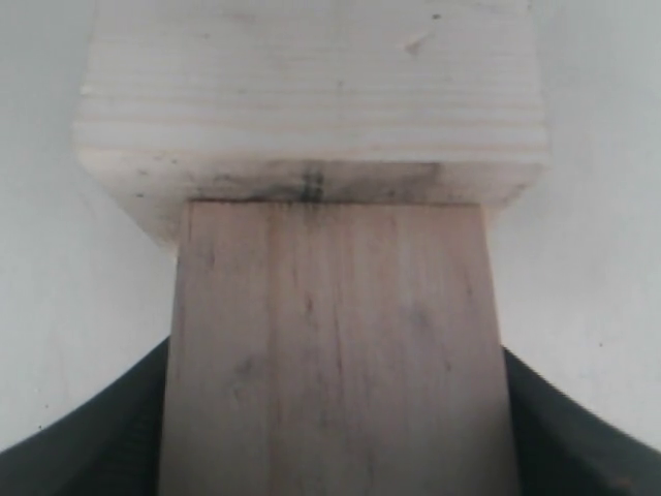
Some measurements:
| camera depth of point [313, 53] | 0.088 m |
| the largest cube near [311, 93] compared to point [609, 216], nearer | the largest cube near [311, 93] |
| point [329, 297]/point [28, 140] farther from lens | point [28, 140] |
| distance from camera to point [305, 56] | 0.087 m |
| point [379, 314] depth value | 0.083 m |
